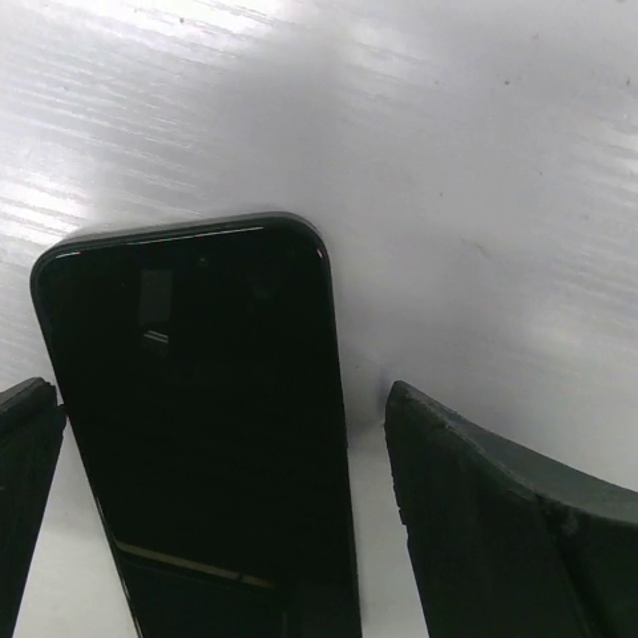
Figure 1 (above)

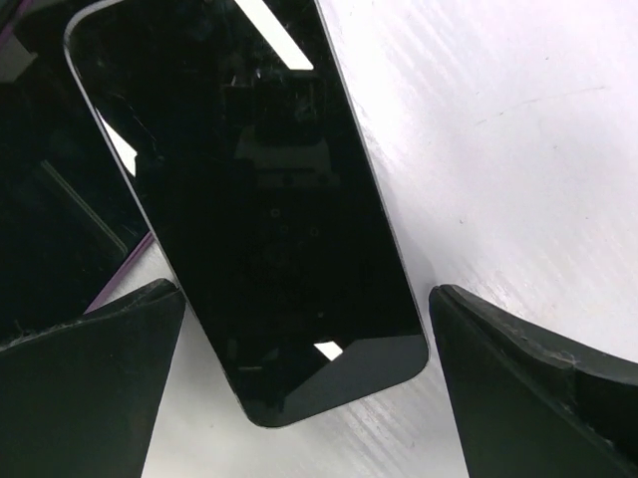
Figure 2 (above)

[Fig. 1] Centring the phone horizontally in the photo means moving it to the right.
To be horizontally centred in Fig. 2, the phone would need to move right.
